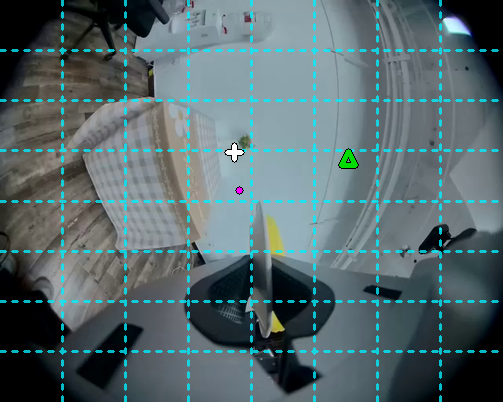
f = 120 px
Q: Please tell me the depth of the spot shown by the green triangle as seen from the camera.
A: Approximately 4.1 feet.
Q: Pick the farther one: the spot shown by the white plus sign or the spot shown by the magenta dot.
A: The spot shown by the magenta dot.
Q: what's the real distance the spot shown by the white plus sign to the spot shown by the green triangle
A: Approximately 4.7 feet.
